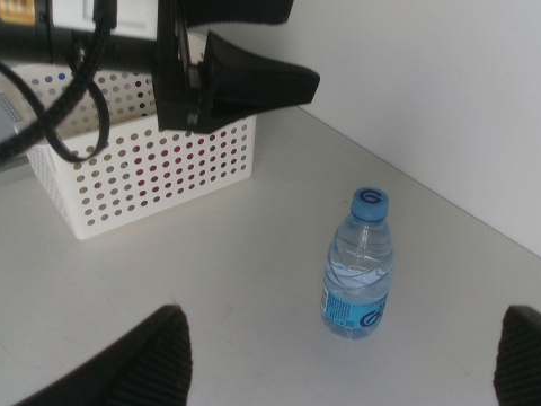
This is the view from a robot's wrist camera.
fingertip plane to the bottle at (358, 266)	12.2 inches.
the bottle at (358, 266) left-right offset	1.1 inches to the right.
